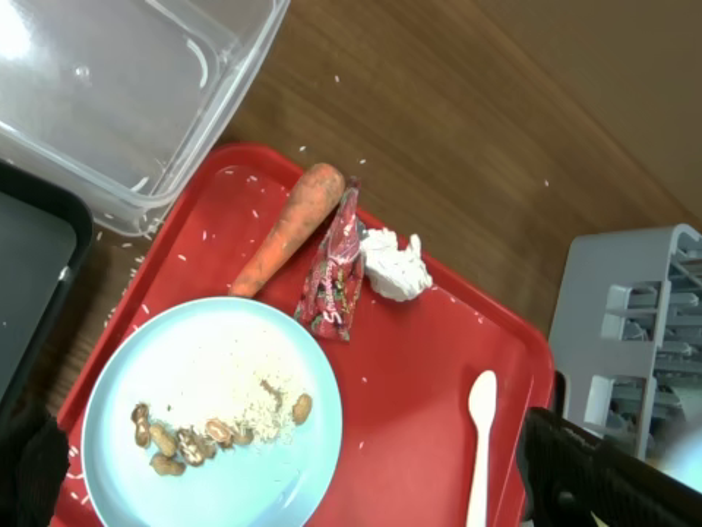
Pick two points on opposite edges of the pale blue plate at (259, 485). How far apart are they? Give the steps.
Actual size ≈ 18.3 cm
Edge pixels: (87, 412), (341, 412)
Size in the image = 341 - 87 = 254 px
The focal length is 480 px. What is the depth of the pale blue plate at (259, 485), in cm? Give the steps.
Distance from the camera = focal length × actual size / size in the image = 480 × 18.3 / 254 = 34.6 cm
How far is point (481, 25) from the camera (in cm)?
52.7
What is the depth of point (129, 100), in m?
0.35
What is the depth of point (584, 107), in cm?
58.6
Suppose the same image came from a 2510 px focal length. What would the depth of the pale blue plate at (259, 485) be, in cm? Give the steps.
Distance from the camera = focal length × actual size / size in the image = 2510 × 18.3 / 254 = 180.8 cm
